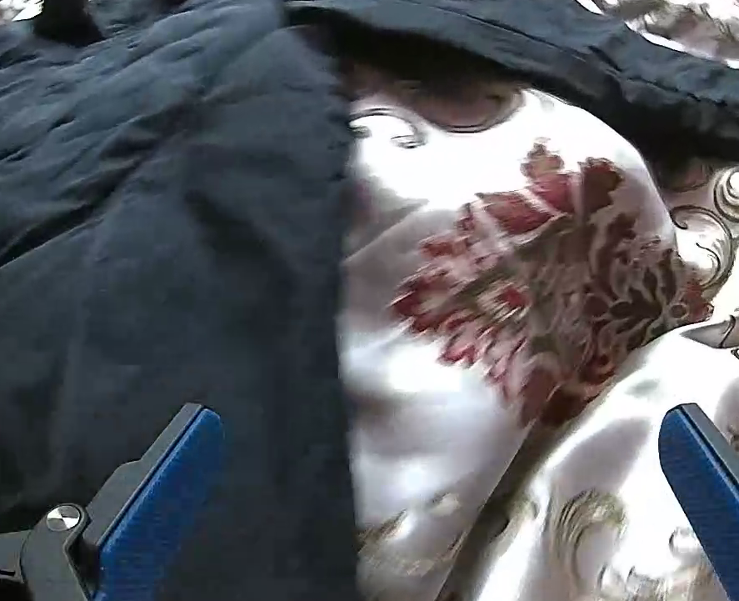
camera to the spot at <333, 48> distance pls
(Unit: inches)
About 11.3 inches.
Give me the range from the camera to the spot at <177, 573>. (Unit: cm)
About 14.1 centimetres.
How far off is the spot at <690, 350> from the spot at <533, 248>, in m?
About 0.107 metres.
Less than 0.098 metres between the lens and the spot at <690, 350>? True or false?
False.
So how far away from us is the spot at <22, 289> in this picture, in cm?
About 21.6 centimetres.
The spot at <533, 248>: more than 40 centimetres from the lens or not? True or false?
False.
